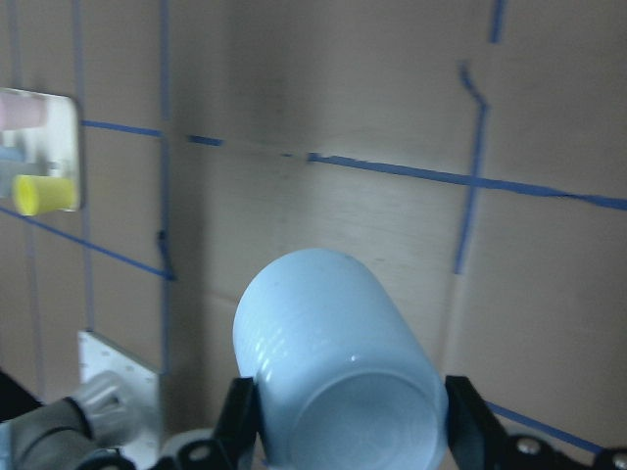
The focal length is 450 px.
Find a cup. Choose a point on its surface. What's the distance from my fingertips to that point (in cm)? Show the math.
Where the fingertips would meet: at (349, 402), depth ≈ 16.0 cm
Cup: at (351, 389), depth ≈ 12.6 cm
Ahead = object depth − fingertip depth = 12.6 − 16.0 = -3.4 cm
Right of the fingertips ≈ -0.2 cm
Down from the fingertips ≈ -1.6 cm
Straight-line distance = √(ahead² + right² + down²) = √((-3.4)² + (-0.2)² + (-1.6)²) = 3.8 cm
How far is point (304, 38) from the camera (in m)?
0.56
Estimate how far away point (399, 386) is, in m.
0.13
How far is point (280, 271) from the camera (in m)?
0.18
